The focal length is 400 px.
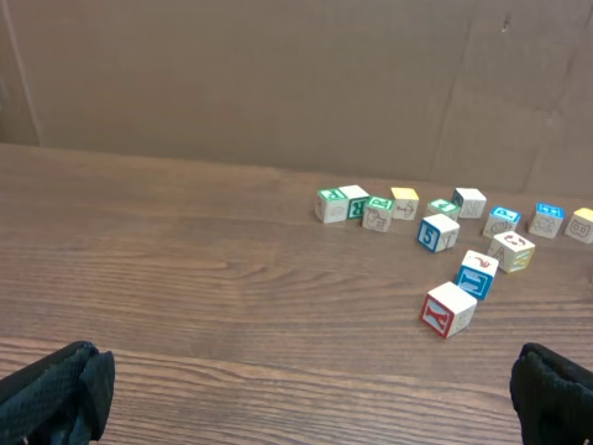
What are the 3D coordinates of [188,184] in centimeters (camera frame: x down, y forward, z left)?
(-5.2, 55.2, 14.8)

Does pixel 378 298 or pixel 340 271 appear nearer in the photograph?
pixel 378 298

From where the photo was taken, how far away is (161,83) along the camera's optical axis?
0.606 metres

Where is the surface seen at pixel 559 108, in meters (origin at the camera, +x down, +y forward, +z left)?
(-0.160, 0.554, -0.366)

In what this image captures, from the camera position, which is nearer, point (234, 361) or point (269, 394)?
point (269, 394)

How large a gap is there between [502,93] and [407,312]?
1.215 ft

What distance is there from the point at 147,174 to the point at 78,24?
9.73 inches

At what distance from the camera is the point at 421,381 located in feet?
0.975

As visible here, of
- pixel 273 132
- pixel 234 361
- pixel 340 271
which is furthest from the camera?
pixel 273 132

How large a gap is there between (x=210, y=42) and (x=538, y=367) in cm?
58.9

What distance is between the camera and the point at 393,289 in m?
0.387

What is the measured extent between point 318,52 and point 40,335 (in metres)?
0.464

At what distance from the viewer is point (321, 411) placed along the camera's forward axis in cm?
27.1

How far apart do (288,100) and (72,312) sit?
40.3cm

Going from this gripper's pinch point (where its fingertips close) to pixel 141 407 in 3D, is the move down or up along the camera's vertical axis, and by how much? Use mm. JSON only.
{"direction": "down", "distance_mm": 88}

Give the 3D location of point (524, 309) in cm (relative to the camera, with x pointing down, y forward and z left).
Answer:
(8.2, 37.4, -21.4)

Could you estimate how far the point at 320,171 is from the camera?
25.14 inches

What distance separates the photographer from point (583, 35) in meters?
0.508

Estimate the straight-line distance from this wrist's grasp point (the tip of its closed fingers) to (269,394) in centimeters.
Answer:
20.4

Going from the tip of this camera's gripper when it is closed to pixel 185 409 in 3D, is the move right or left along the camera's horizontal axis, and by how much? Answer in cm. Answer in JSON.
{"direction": "left", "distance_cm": 7.3}

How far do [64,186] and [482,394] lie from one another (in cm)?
53.0

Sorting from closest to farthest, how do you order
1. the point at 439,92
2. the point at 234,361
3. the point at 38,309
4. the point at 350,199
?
the point at 234,361 < the point at 38,309 < the point at 350,199 < the point at 439,92

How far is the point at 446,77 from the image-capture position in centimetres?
54.8

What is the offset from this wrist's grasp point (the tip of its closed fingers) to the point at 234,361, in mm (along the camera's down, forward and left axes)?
(70, 206, 46)

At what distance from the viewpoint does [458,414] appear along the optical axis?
275 millimetres

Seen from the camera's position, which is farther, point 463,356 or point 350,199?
point 350,199

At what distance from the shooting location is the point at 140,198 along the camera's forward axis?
51.0 cm
